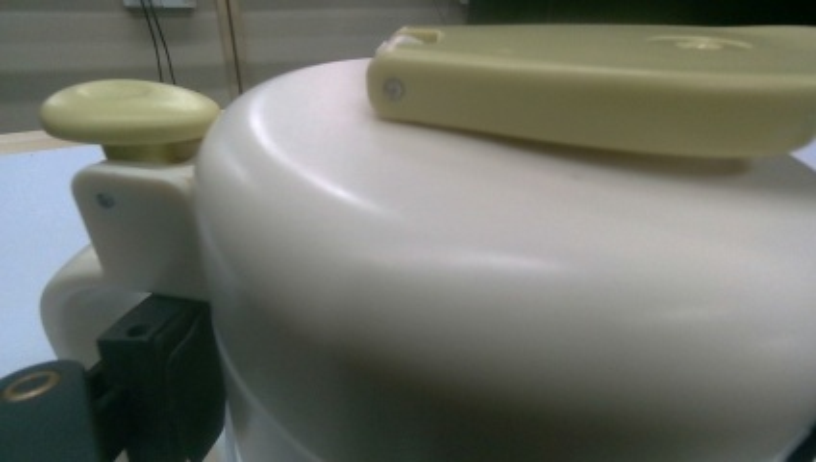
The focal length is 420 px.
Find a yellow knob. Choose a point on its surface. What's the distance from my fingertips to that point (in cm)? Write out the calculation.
Where the fingertips would meet: pixel (443, 259), depth ~ 11.4 cm
Yellow knob: pixel (129, 110), depth ~ 5.4 cm
Forward = object depth - fingertip depth = 5.4 - 11.4 = -6.0 cm
Right of the fingertips ~ -4.6 cm
Down from the fingertips ~ -2.3 cm
Distance = sqrt(forward**2 + right**2 + down**2) = sqrt((-6.0)**2 + (-4.6)**2 + (-2.3)**2) = 7.9 cm
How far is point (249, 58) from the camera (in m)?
1.313
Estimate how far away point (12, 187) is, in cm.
23.3
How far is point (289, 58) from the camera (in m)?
1.385
